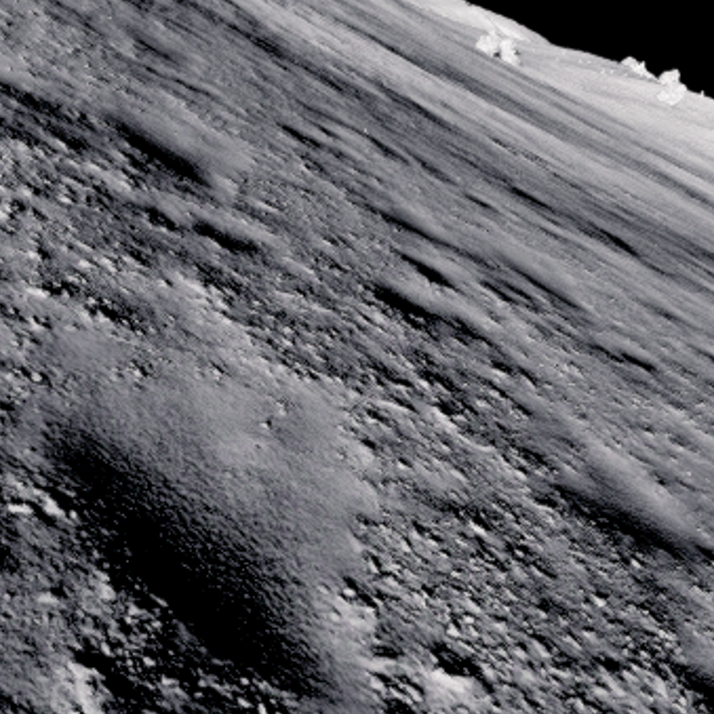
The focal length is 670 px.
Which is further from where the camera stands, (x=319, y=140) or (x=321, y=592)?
(x=319, y=140)

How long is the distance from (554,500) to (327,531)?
1.48m

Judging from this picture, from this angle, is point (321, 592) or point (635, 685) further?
point (635, 685)

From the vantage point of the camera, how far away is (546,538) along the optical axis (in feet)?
10.5

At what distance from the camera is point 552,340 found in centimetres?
583

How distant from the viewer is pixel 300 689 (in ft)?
6.69

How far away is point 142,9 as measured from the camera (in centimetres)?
1082

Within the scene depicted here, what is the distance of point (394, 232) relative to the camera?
21.3 feet

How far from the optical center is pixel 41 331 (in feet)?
9.69

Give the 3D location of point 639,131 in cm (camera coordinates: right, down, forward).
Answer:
(3176, -2532, 7104)

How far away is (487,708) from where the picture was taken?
224cm

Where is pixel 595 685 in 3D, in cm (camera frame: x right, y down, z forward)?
(91, 123, 252)

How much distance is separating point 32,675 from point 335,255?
3.85 meters

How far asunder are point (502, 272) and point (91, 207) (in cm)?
422

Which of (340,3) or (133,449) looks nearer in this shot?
(133,449)

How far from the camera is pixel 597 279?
28.3 ft

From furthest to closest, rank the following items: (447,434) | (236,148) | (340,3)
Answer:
(340,3) > (236,148) > (447,434)

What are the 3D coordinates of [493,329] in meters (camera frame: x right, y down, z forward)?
(1.14, -0.23, 5.39)

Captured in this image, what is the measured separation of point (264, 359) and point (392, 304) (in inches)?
64.2

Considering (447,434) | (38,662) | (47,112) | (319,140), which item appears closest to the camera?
(38,662)

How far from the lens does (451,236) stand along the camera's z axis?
733cm

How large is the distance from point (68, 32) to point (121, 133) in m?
2.93

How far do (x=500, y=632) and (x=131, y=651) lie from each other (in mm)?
1319
